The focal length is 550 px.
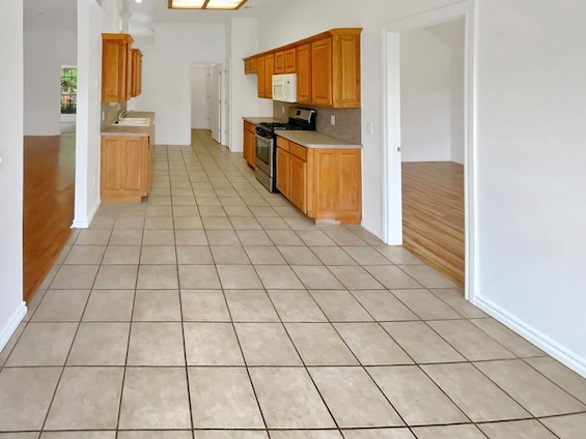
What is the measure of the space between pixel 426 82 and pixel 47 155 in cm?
749

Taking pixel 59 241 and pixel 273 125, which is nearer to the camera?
pixel 59 241

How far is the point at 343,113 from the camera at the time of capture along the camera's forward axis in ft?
20.2

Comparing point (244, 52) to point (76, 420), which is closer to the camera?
point (76, 420)

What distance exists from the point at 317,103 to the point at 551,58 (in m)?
3.55

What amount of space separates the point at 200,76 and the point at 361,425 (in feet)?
58.8

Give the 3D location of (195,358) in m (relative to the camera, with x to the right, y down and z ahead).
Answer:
(-0.49, 0.71, 2.79)

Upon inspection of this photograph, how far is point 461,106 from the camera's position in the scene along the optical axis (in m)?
10.5

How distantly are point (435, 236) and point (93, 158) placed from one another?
3.76 m

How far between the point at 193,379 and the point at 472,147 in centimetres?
222

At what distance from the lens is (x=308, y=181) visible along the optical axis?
574cm

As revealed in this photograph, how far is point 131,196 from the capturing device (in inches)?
266

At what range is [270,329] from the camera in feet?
10.4

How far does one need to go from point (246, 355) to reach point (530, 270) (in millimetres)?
1636

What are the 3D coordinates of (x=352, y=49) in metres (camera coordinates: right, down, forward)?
(0.60, -1.73, 5.50)

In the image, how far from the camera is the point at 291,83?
23.3ft

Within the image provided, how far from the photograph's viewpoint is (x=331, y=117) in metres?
6.65

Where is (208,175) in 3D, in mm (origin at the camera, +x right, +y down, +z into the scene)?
(-1380, -726, 8984)

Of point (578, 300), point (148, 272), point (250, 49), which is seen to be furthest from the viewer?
point (250, 49)

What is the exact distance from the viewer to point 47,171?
343 inches

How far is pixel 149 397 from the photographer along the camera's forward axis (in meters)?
2.41

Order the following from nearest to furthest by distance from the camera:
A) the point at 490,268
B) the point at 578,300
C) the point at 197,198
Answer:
the point at 578,300 < the point at 490,268 < the point at 197,198

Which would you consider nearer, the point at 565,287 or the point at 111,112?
the point at 565,287
